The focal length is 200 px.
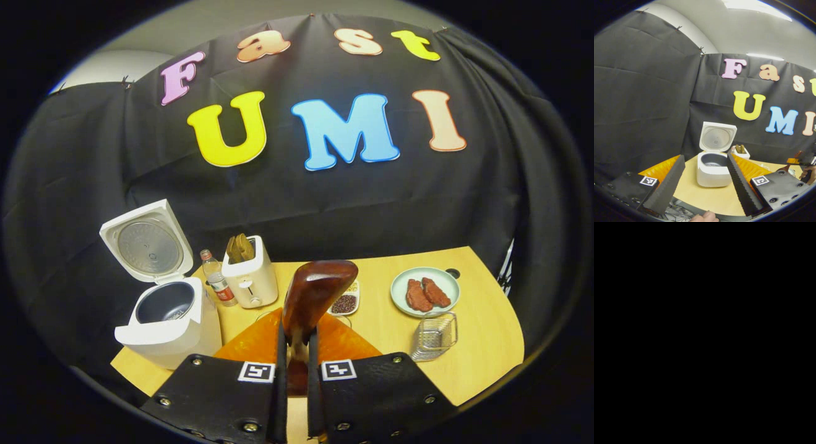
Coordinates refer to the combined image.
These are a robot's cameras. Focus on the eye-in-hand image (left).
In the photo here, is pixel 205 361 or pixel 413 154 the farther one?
pixel 413 154

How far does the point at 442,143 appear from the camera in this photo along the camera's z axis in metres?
0.528

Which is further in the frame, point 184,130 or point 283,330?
point 184,130

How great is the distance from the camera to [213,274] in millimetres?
497

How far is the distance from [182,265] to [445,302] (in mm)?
694

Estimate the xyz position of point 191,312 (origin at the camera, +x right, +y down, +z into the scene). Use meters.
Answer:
(-0.224, 0.219, 0.341)

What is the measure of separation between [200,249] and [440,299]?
0.936 m

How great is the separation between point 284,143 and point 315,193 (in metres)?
0.236

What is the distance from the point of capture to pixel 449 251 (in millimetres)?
543

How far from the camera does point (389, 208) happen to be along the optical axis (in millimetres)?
678

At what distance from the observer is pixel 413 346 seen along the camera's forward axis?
0.267m

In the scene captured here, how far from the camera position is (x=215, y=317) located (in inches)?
17.16

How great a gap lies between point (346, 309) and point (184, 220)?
2.474ft

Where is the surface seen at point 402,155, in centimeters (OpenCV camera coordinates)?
(37.4, -27.0, 59.4)

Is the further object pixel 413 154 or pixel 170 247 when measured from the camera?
pixel 413 154

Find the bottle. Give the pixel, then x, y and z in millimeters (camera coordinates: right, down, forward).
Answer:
[220,288], at (-222, 218, 513)

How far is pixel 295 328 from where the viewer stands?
9.1cm

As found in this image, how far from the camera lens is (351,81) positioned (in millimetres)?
516
